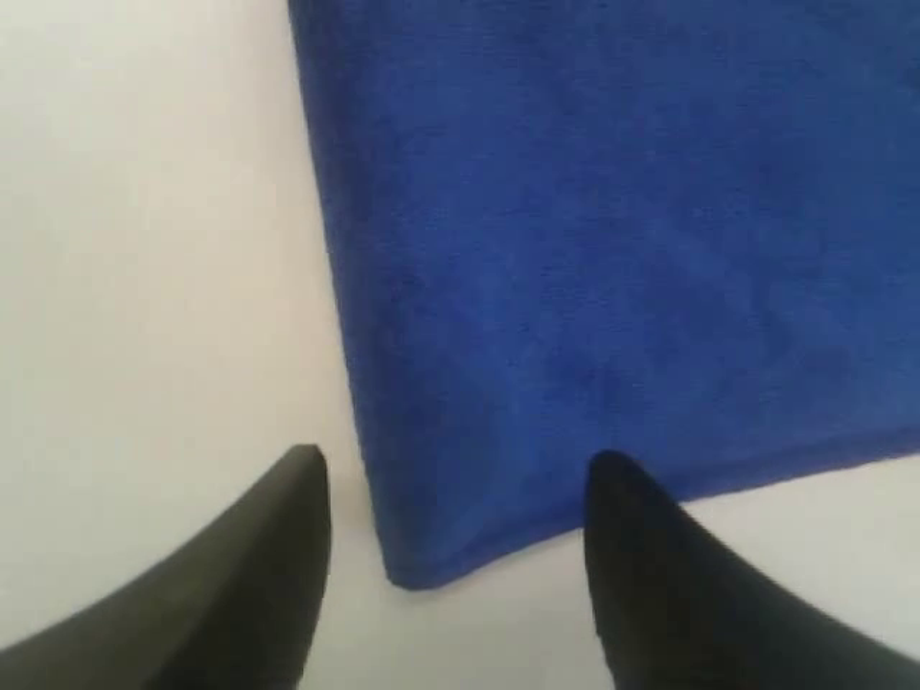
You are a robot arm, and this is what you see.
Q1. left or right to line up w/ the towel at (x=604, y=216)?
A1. right

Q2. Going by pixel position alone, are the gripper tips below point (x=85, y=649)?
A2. no

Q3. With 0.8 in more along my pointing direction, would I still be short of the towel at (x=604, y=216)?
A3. yes

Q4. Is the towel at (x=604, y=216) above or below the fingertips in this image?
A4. above

